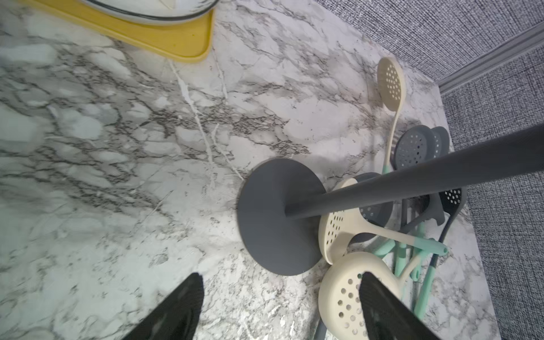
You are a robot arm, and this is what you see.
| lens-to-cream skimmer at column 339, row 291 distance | 215 mm |
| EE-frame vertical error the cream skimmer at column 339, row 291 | down: 121 mm |
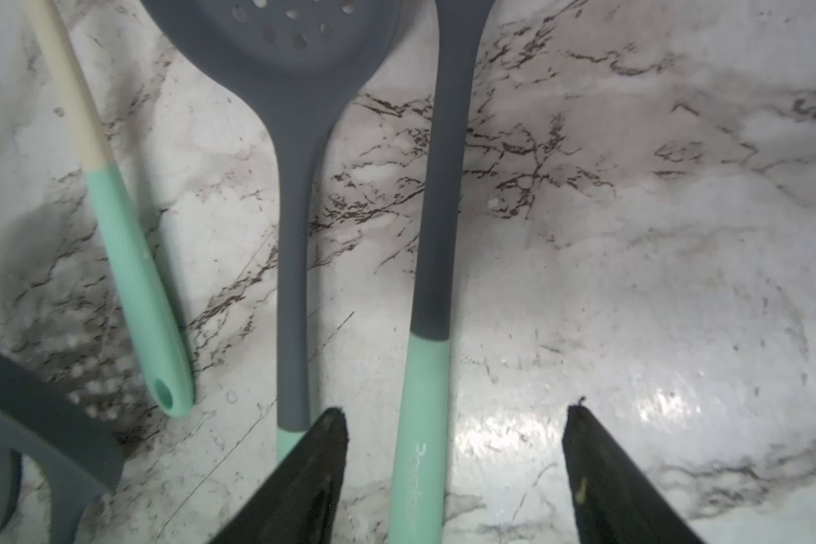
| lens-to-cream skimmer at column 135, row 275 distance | 158 mm |
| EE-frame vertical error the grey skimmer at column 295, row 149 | up: 51 mm |
